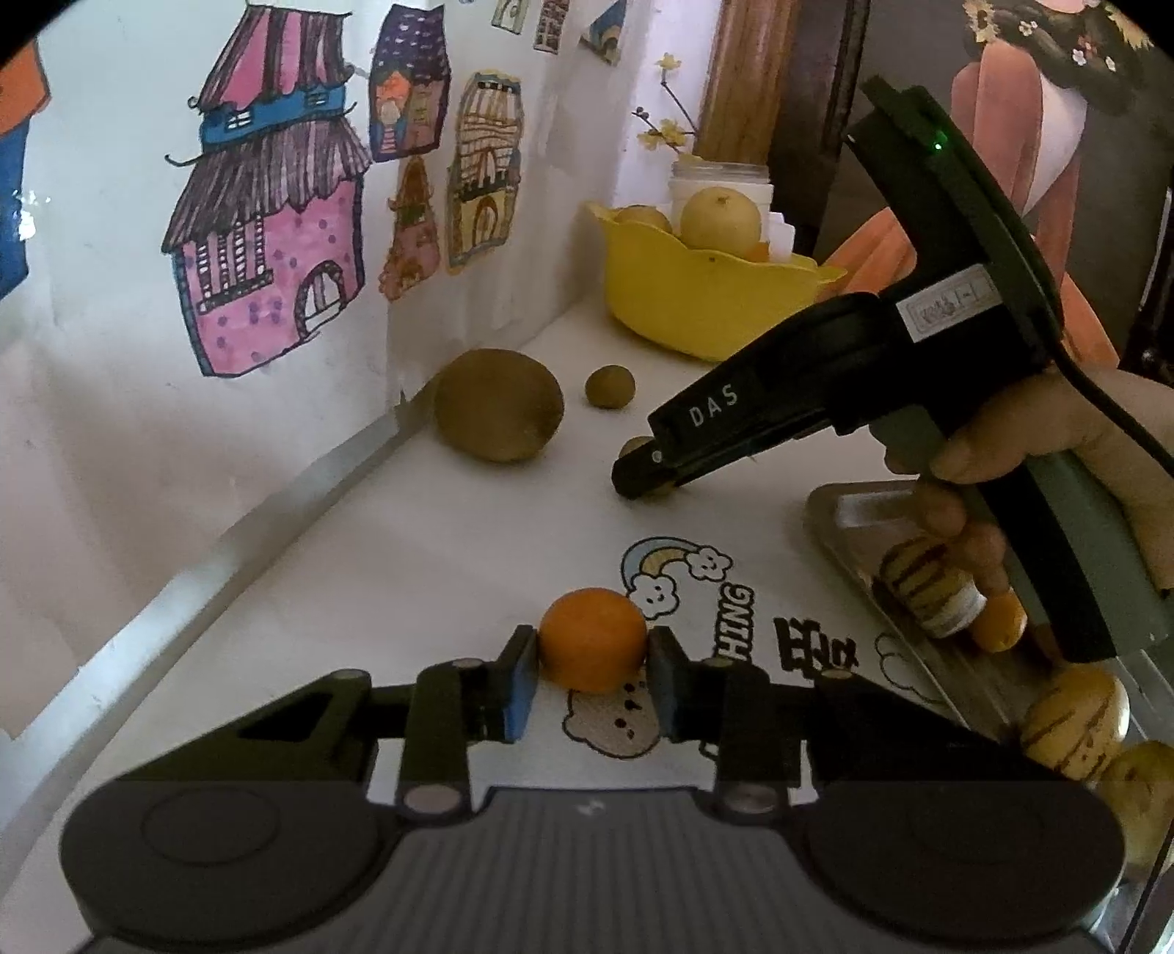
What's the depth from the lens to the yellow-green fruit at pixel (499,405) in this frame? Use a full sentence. The camera sees the yellow-green fruit at pixel (499,405) at a depth of 23.5 centimeters.
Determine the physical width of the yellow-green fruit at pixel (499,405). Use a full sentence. The breadth of the yellow-green fruit at pixel (499,405) is about 6.0 centimeters.
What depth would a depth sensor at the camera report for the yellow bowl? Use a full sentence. The depth at the yellow bowl is 36.5 centimeters.
